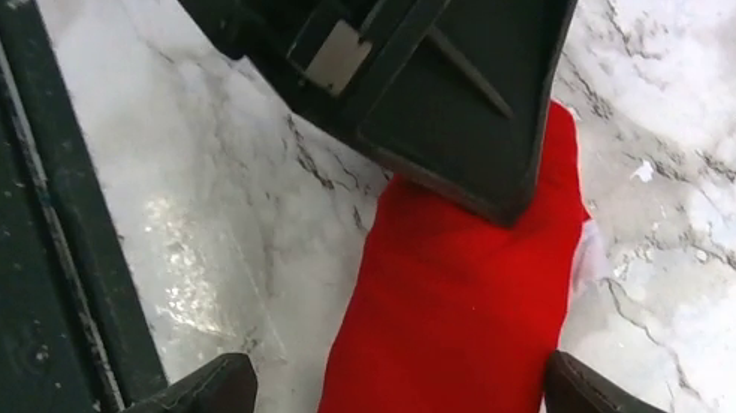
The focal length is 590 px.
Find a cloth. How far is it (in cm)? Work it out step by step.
Location: (445, 343)
Edges: (364, 250), (565, 315)
Span in the image = √((565 - 364)² + (315 - 250)²) = 211 px
Real span ≈ 5.8 cm
Distance = focal length · real span / span in the image = 590 · 5.8 / 211 = 16.2 cm
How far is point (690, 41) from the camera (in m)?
0.216
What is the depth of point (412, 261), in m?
0.155
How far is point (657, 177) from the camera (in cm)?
20.7
